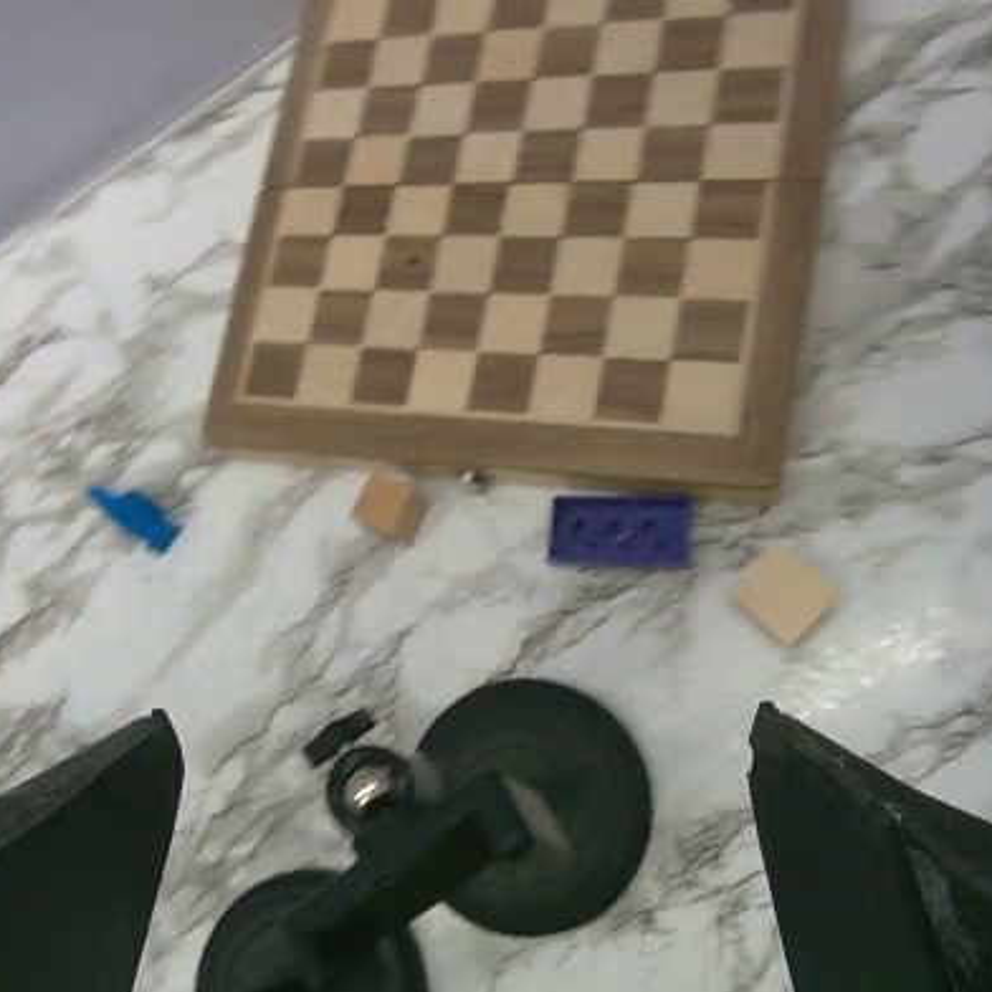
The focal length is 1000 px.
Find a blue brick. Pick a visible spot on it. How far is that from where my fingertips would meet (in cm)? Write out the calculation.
Where the fingertips would meet: at (462, 744), depth ≈ 14.9 cm
Blue brick: at (618, 527), depth ≈ 45.0 cm
Forward = object depth - fingertip depth = 45.0 - 14.9 = 30.1 cm
Right of the fingertips ≈ 5.8 cm
Down from the fingertips ≈ -5.8 cm
Straight-line distance = √(forward² + right² + down²) = √(30.1² + 5.8² + (-5.8)²) = 31.2 cm
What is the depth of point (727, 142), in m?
0.454
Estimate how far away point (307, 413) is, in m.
0.491
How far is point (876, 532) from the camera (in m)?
0.424
